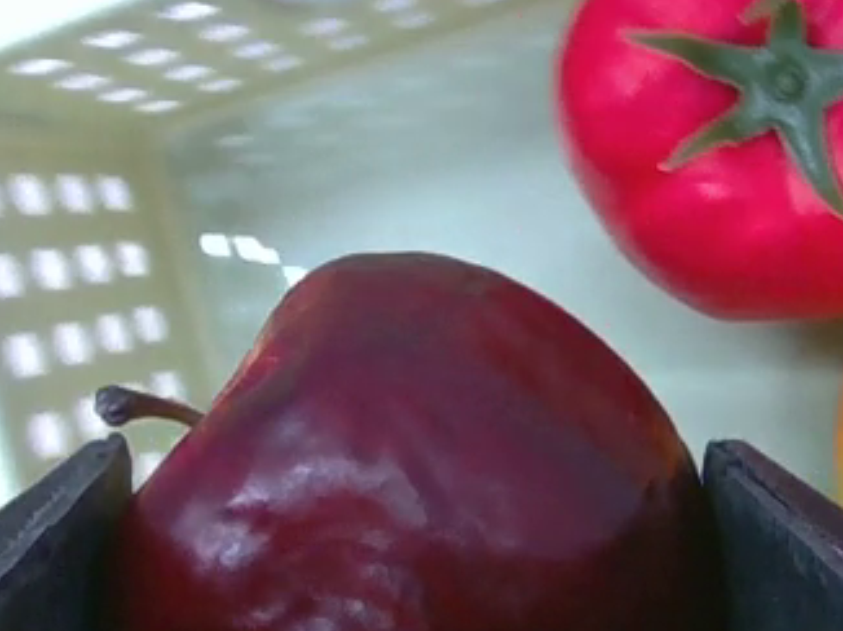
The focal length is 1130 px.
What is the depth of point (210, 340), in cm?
26.5
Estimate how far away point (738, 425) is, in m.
0.243
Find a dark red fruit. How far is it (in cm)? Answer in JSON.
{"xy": [415, 570], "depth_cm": 10.5}
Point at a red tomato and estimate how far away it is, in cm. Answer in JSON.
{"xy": [802, 86], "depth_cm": 17.3}
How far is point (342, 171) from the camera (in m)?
0.257
